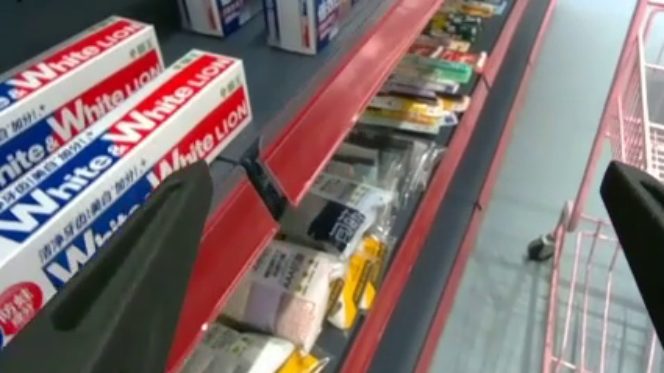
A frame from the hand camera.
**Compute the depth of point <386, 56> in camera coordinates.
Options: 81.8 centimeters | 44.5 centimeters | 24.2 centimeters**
44.5 centimeters

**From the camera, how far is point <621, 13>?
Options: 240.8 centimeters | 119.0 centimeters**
240.8 centimeters

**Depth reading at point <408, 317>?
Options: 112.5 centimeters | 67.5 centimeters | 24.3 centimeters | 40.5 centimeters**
112.5 centimeters

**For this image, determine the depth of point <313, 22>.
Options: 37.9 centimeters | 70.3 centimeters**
37.9 centimeters

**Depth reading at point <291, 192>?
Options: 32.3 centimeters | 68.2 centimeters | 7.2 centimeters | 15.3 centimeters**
32.3 centimeters

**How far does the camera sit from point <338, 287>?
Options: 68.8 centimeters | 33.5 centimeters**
68.8 centimeters

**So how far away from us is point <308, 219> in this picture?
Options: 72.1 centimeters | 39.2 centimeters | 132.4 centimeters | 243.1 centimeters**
72.1 centimeters

